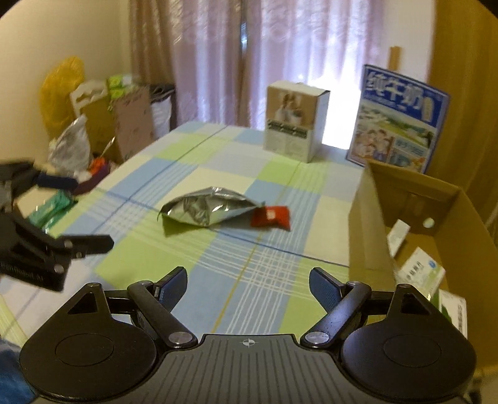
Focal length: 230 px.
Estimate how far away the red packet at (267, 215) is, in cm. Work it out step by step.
True span ≈ 6.1 cm
Endpoints: (253, 214), (289, 218)
Apparent span = √((289 - 253)² + (218 - 214)²) = 36 px
Depth = focal length × true span / apparent span = 230 × 6.1 / 36 = 39.0 cm
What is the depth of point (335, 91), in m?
1.166
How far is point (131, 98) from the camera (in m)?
1.033
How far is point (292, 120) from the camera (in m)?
0.507
